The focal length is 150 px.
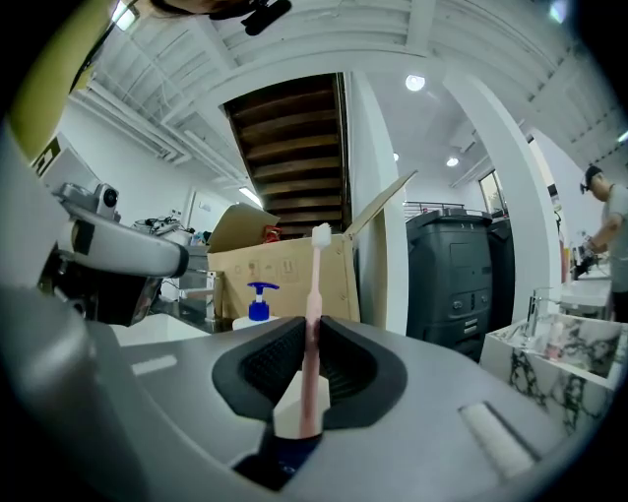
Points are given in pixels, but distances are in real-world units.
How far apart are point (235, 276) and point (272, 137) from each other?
1767 millimetres

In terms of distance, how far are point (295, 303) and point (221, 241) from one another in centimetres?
40.5

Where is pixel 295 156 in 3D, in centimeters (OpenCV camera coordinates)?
(-22.5, -116.7, 163.4)

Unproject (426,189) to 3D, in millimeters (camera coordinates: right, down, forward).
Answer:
(4587, -2480, 4929)

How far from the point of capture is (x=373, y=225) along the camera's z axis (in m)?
0.814

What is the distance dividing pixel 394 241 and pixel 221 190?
3479 mm

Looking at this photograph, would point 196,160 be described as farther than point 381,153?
Yes

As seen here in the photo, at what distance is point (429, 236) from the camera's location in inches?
25.67

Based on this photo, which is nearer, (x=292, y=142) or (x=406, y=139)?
(x=292, y=142)

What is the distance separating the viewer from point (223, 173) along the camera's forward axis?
89.00 inches

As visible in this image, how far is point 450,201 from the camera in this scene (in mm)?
4747

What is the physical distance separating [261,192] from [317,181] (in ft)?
2.725

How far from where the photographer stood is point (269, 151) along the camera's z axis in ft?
5.062

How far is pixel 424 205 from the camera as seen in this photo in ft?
16.901

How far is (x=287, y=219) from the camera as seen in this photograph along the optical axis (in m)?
2.401

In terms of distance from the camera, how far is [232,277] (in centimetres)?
45.3

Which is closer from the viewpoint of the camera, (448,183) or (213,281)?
(213,281)

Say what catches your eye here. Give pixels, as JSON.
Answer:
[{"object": "thin pink handle", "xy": [311, 314]}]
